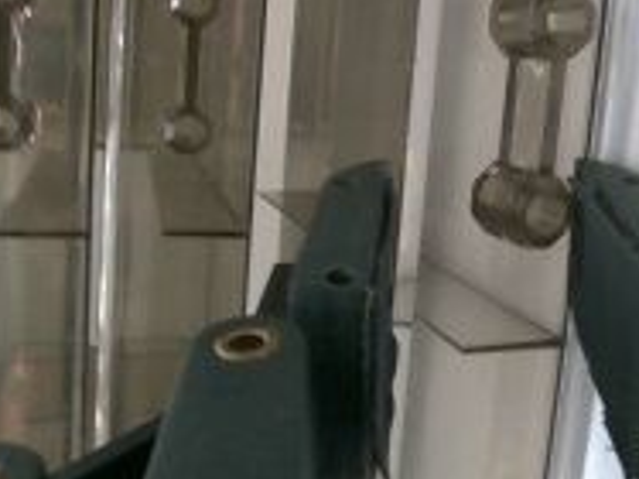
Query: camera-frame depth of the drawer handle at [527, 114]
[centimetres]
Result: Its depth is about 8.8 cm.
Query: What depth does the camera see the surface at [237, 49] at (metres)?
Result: Looks like 0.155 m.
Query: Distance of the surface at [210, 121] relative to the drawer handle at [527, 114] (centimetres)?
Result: About 8.4 cm, straight-line.
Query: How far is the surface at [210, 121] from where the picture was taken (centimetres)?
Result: It's about 15.7 cm away.
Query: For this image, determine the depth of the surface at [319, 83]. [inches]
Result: It's 6.4 in away.
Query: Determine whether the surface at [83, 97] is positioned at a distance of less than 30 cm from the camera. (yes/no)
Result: Yes.
